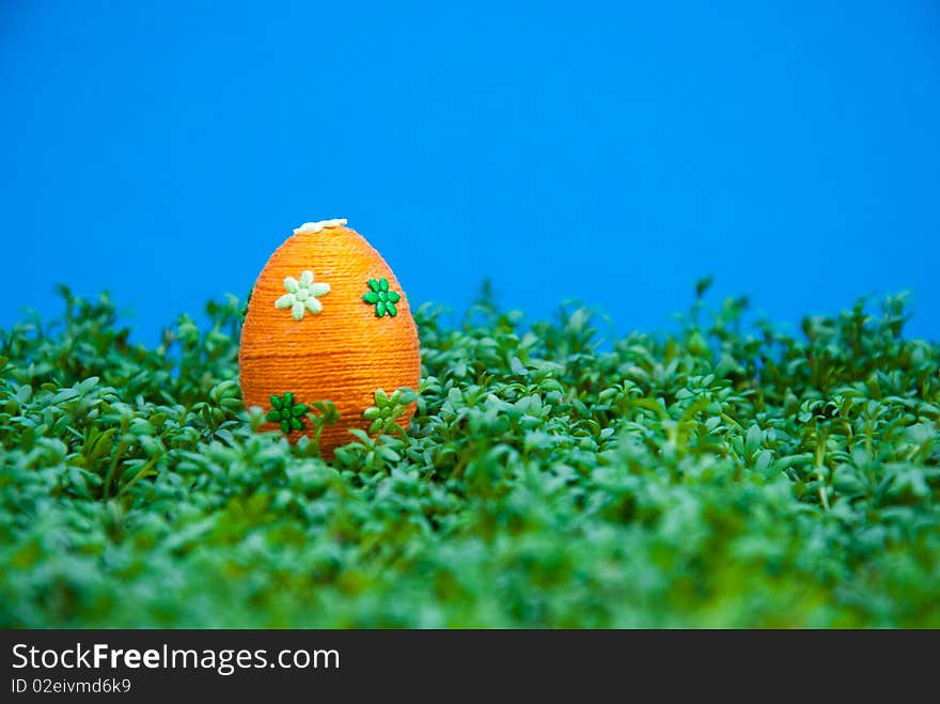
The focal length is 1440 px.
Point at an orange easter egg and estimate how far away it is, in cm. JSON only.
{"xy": [326, 333], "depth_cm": 36.4}
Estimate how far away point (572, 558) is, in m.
0.27
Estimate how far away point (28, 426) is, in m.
0.36
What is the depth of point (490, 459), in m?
0.33
